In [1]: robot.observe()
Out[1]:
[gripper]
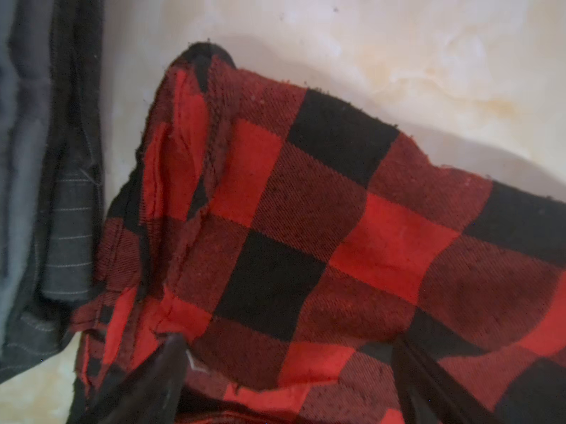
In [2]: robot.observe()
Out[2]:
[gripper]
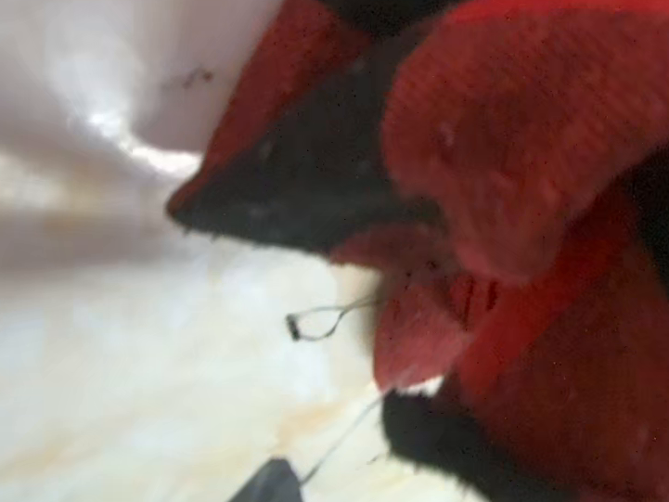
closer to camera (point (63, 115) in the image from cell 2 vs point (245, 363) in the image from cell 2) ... point (63, 115) in the image from cell 2
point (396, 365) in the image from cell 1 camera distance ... 8.9 centimetres
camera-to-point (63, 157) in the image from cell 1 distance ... 9.8 centimetres
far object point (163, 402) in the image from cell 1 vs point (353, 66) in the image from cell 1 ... point (353, 66) in the image from cell 1
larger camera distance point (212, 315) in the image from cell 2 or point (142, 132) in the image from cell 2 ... point (212, 315) in the image from cell 2
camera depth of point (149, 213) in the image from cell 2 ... 11.2 centimetres
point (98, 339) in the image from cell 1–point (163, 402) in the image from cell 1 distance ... 6.0 centimetres
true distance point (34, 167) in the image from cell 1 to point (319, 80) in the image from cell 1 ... 11.4 centimetres
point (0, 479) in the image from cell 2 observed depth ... 13.5 centimetres
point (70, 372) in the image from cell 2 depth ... 12.6 centimetres
